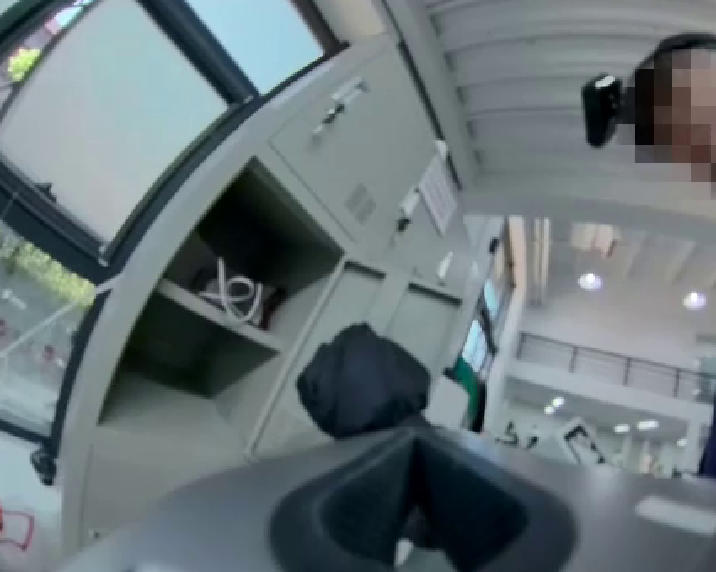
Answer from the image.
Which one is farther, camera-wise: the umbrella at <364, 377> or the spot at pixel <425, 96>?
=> the spot at pixel <425, 96>
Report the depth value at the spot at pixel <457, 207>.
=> 837 millimetres
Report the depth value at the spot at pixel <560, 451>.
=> 153 millimetres
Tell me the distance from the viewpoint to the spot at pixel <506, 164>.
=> 1589 millimetres
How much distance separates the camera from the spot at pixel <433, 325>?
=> 416 millimetres
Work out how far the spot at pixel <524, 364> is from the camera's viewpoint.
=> 5114 millimetres
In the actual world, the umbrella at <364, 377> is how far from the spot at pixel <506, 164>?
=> 2021 millimetres
